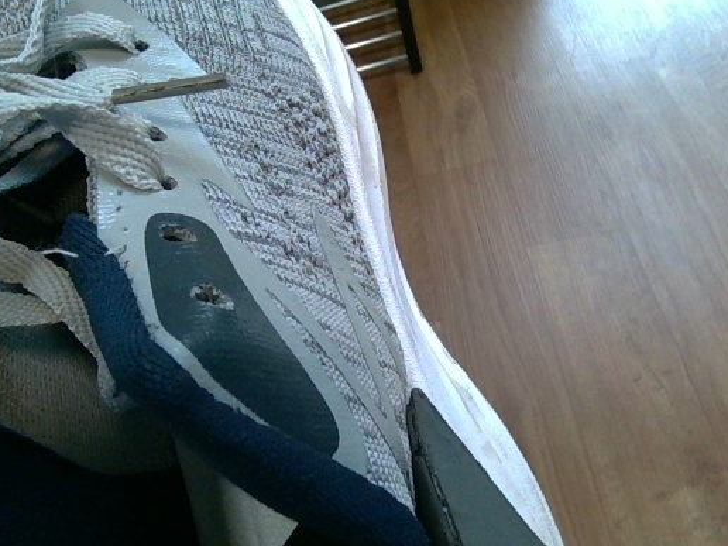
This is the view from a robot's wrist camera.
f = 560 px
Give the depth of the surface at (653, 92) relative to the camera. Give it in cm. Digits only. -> 73.4
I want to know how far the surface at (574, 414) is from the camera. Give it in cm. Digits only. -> 55.2
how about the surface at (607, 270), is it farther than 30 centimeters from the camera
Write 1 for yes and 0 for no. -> 1
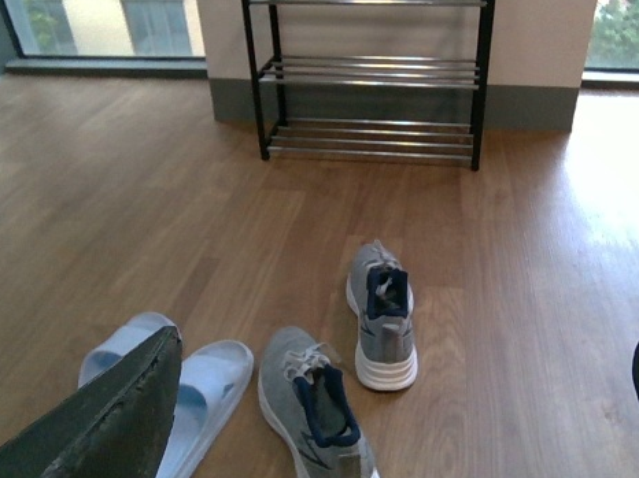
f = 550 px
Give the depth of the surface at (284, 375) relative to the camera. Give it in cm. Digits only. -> 66.9
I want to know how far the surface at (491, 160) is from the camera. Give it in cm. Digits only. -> 127.2
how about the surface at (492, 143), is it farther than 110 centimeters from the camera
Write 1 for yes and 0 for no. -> 1
